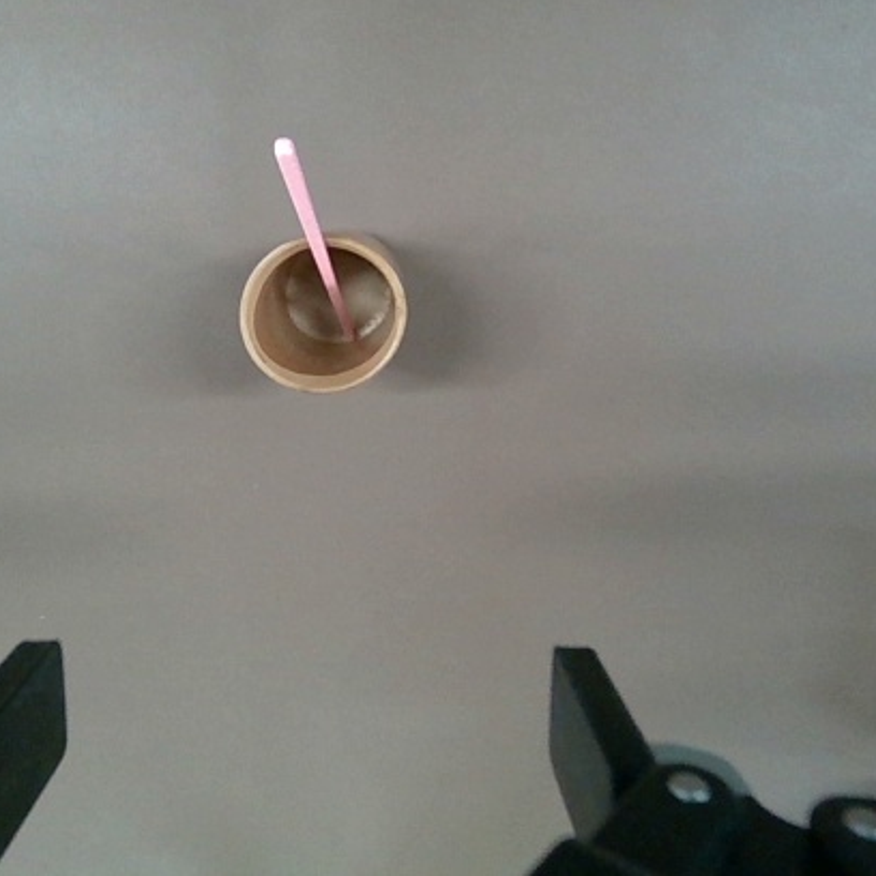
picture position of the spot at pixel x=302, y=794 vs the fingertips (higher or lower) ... lower
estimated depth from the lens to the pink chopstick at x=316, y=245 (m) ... 0.39
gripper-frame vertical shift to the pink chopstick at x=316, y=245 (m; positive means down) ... -0.09
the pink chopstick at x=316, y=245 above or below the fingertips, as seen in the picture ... above
